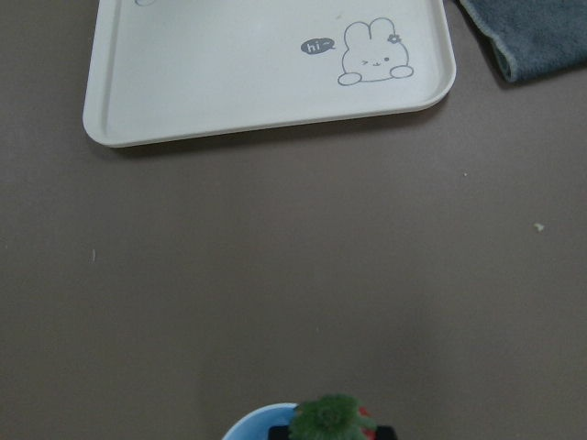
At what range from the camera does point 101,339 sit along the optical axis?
30.8 centimetres

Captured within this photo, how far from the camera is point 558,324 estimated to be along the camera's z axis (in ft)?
0.865

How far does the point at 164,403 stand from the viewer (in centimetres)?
28.7

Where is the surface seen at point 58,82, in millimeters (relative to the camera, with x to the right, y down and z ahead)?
(-221, -128, 396)

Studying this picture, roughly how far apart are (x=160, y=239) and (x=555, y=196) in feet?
0.934

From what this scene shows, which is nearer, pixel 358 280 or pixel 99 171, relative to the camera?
pixel 358 280

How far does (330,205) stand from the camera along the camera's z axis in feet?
1.027

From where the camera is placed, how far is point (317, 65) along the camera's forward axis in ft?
1.156

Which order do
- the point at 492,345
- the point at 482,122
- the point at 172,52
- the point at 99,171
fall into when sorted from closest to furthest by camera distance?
the point at 492,345, the point at 482,122, the point at 99,171, the point at 172,52

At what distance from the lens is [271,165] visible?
1.087 ft

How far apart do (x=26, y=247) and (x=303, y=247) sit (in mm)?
227

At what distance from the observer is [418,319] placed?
278 millimetres

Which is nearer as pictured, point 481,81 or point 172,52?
point 481,81

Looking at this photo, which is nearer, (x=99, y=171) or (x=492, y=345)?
(x=492, y=345)

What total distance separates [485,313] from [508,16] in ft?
0.752

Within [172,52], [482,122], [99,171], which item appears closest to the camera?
[482,122]

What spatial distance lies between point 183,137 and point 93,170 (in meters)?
0.086

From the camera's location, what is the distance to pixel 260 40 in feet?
1.215

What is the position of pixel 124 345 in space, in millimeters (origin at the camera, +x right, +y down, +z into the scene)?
(-122, 91, 304)

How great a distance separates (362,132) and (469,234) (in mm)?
109

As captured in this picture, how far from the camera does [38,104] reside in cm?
39.1

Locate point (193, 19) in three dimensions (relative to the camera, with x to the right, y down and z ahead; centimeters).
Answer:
(-9.3, -18.4, 39.1)

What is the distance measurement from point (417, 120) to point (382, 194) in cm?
6.6
